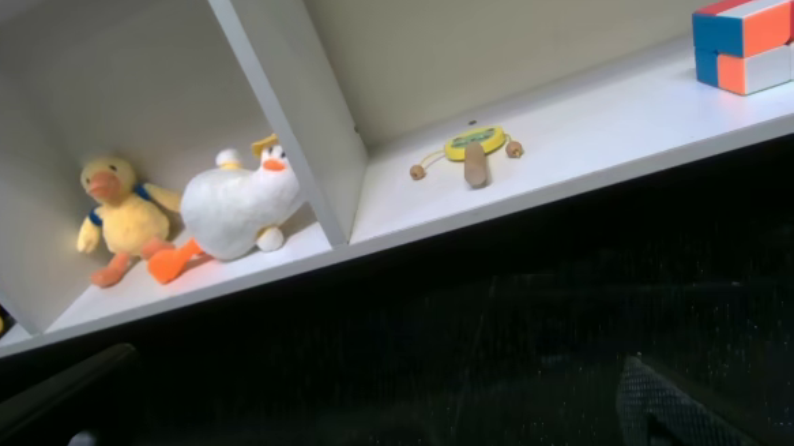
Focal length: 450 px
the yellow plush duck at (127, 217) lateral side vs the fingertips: left
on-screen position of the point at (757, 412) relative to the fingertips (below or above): below
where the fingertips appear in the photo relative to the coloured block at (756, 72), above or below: below
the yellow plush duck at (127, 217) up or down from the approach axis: down
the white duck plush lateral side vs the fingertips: left
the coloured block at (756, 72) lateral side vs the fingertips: right
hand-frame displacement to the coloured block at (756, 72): 243 mm right, 24 mm up and 215 mm forward
